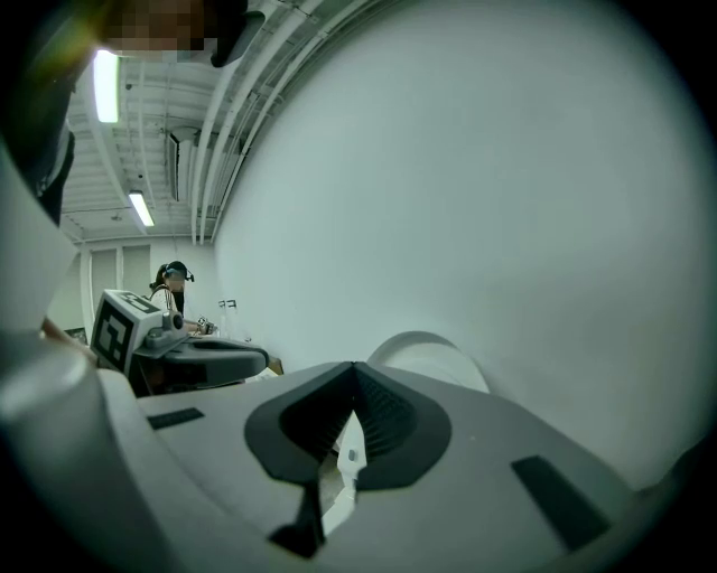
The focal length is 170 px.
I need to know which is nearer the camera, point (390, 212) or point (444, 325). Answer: Point (444, 325).
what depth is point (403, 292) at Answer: 459 mm.
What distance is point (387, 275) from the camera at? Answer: 492 mm.
